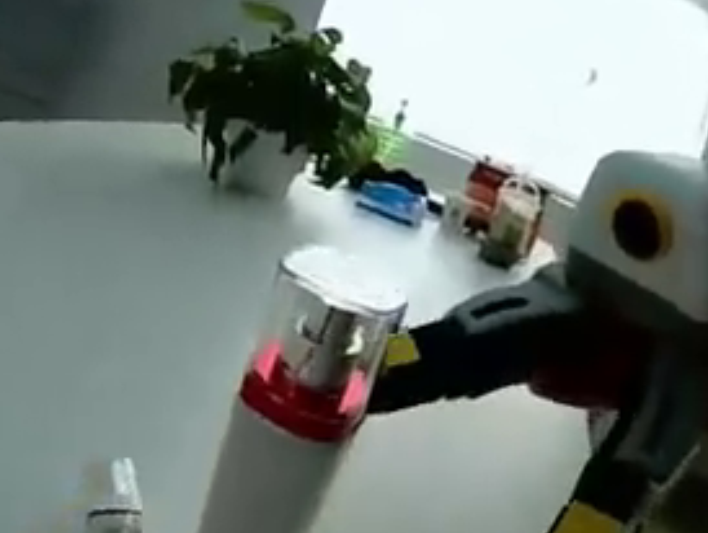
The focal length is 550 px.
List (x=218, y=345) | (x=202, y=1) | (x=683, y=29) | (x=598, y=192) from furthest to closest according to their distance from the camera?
1. (x=202, y=1)
2. (x=683, y=29)
3. (x=218, y=345)
4. (x=598, y=192)

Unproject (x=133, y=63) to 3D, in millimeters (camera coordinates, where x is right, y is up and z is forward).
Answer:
(-1150, 1136, 2646)

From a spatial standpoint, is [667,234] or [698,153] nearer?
[667,234]

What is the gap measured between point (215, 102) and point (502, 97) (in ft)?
5.66

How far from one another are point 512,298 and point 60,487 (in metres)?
0.24

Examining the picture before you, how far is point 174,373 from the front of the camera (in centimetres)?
37.1

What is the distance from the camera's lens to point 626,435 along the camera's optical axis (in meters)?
0.18

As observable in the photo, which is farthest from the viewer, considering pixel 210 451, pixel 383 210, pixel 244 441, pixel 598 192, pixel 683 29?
pixel 683 29

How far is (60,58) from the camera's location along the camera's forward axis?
2.74 m

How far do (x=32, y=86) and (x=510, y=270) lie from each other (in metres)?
3.07

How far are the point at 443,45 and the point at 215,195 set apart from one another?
182.1 cm

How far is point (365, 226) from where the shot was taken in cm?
100.7

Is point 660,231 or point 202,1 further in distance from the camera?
point 202,1

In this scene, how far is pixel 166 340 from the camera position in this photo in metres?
0.41

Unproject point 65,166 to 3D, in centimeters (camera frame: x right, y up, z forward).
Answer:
(-44.6, 16.9, 76.5)

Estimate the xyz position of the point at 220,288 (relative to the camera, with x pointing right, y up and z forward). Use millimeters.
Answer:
(-133, -21, 536)

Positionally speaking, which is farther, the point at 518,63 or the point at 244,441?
the point at 518,63

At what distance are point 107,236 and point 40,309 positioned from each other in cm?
19.6

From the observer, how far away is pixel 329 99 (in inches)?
34.30

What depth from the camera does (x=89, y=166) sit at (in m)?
0.80

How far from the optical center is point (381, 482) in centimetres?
33.8

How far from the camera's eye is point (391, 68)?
2.41 meters

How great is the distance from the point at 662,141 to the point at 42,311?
7.926 feet
